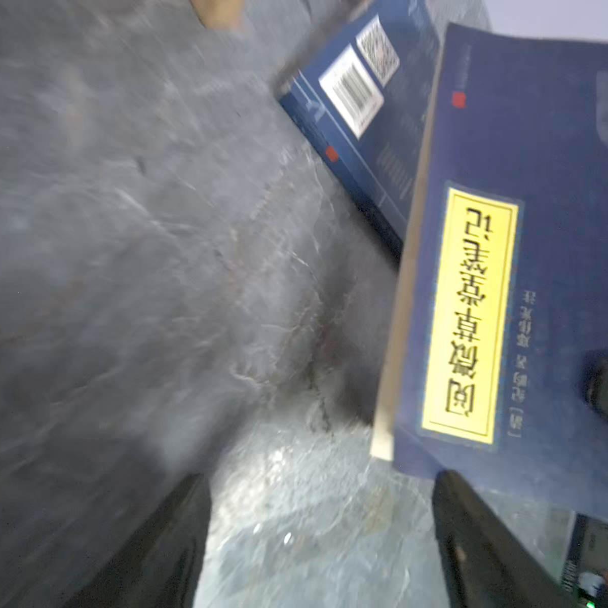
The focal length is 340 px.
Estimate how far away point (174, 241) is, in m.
0.12
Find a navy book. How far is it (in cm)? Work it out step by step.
Location: (578, 252)
Opposite edges: (552, 504), (599, 43)
Apparent span = √((599 - 552)² + (504 - 43)²) = 463 px
Real span ≈ 18.5 cm
Depth = focal length × real span / apparent span = 340 × 18.5 / 463 = 13.6 cm
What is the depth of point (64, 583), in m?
0.09
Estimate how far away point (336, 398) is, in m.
0.15
